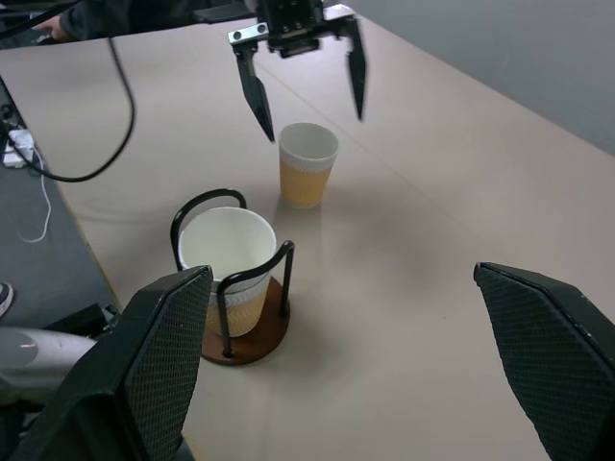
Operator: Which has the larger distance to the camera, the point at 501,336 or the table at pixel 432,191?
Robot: the table at pixel 432,191
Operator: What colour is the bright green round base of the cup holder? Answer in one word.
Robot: Brown
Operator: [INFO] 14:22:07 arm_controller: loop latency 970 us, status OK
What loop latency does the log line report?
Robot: 970 us
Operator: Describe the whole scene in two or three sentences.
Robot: A pale tabletop fills most of the view, with a white and tan cup standing on it and another cup sitting in a holder with dark curved bars. Black gripper fingers frame the lower left and right, and a second dark gripper reaches in from the top. A black cable loops across the left side, with a dark floor visible beyond the table edge.
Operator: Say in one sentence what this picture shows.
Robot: A camera mounted on a gripper looks down at a pale table with two paper cups, one of them in a holder, while another robot gripper hangs over the far cup.
